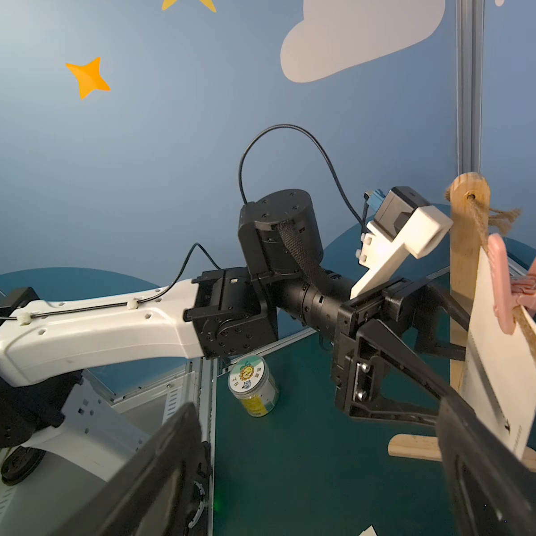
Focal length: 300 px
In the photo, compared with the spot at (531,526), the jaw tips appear higher.
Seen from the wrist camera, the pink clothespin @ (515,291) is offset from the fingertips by 109 mm to the right.
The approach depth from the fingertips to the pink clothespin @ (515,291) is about 74 mm.
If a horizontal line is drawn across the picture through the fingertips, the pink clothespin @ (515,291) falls above it.
